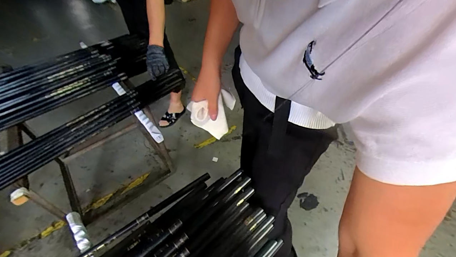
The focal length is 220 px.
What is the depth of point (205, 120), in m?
0.51
